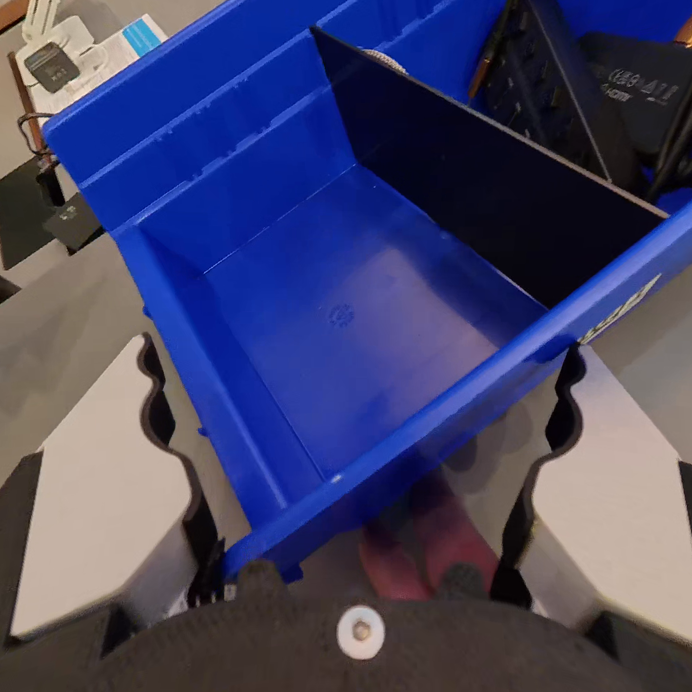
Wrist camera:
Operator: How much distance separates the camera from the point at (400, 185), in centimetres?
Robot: Approx. 22.6 centimetres
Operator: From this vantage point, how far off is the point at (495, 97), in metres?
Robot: Approx. 0.230 metres
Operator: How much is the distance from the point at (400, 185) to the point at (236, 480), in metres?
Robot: Approx. 0.179 metres
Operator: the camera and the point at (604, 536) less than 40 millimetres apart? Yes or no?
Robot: No
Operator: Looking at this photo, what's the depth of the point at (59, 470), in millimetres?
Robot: Approx. 77 millimetres
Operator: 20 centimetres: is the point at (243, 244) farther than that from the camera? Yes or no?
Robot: Yes
